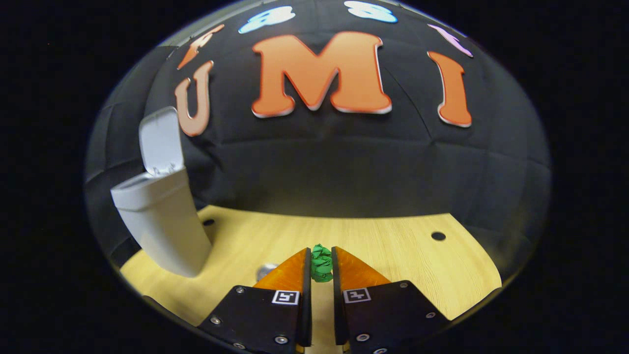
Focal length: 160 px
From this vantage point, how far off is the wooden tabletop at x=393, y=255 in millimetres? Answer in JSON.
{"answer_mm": 360}
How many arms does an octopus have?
Eight
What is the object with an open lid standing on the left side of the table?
A white trash bin
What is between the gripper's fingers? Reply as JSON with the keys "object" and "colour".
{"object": "crumpled item", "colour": "green"}
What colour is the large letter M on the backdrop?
Orange
